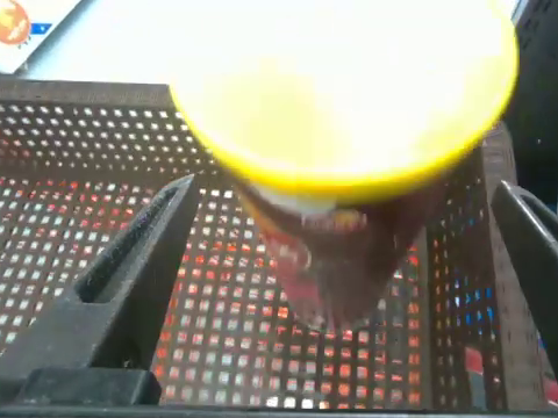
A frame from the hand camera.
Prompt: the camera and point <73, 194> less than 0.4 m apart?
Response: Yep.

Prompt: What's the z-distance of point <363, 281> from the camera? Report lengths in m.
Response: 0.117 m.

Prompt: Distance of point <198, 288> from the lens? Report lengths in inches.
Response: 10.8 in.

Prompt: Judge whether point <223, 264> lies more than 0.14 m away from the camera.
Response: Yep.

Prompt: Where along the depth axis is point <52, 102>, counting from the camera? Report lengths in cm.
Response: 27.4 cm.

